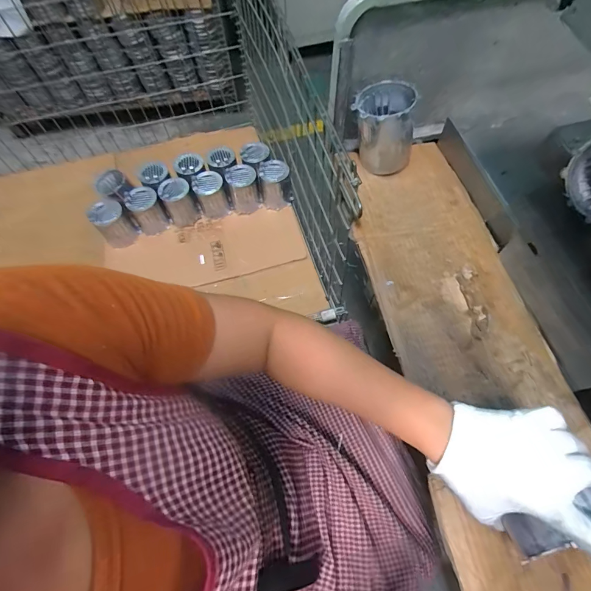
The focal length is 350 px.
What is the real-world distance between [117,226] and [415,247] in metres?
0.804

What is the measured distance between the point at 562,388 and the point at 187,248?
0.920 meters

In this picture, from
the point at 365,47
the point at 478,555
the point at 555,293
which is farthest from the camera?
the point at 365,47

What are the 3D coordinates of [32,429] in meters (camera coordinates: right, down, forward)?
(-0.139, 0.071, 0.185)

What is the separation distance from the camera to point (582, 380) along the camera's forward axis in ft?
1.411

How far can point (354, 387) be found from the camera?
35.6 cm

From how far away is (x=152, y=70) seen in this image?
1508 millimetres

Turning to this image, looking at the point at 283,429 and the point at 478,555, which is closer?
the point at 478,555

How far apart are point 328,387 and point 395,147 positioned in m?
0.397

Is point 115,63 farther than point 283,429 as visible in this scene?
Yes

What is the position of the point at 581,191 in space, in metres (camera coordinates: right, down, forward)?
(0.352, -0.128, 0.430)

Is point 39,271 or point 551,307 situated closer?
point 39,271

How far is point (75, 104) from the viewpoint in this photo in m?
1.668

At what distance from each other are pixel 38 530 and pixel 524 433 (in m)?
0.369

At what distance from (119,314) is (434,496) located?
1.271 ft

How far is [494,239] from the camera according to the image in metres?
0.547

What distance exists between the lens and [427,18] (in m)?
0.500

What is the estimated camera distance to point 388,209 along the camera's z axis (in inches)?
22.61

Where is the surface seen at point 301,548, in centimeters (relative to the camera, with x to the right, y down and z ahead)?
(0.8, 31.9, 44.0)

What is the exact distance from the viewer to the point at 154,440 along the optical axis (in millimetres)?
242

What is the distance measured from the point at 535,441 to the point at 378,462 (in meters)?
0.334

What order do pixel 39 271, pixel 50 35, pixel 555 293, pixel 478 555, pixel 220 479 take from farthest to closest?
pixel 50 35 > pixel 555 293 > pixel 478 555 > pixel 220 479 > pixel 39 271

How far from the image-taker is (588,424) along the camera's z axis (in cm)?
42.2
